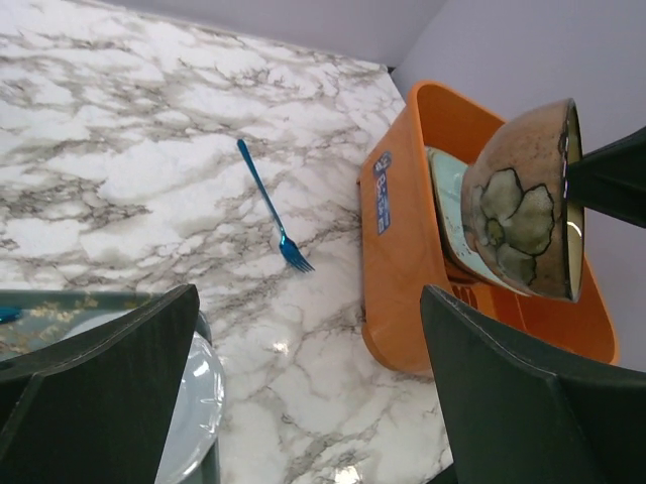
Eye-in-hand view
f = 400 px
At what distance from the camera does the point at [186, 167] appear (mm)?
478 mm
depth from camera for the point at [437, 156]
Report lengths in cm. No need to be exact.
54 cm
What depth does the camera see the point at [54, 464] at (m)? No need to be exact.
0.07 m
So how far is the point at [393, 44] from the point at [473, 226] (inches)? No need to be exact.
28 in
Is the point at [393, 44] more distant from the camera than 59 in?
No
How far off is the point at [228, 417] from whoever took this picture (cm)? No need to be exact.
37 cm
